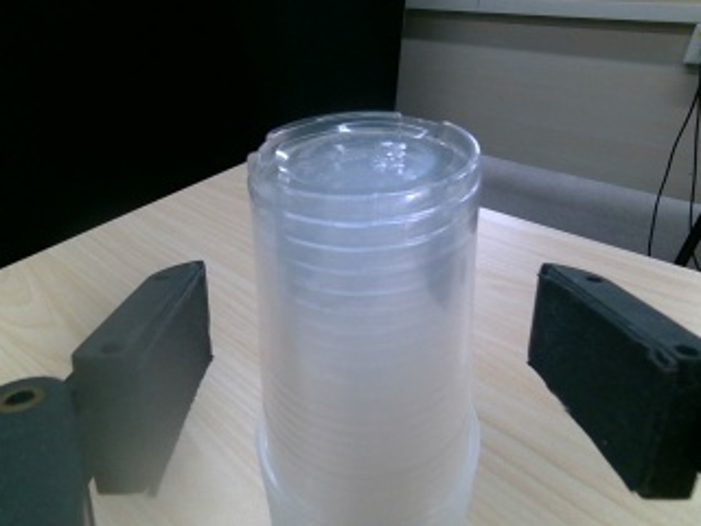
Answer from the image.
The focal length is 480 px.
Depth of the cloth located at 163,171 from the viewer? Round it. No cloth in this image
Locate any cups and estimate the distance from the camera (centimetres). 366,329, 10 cm
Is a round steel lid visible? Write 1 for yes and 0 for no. 0
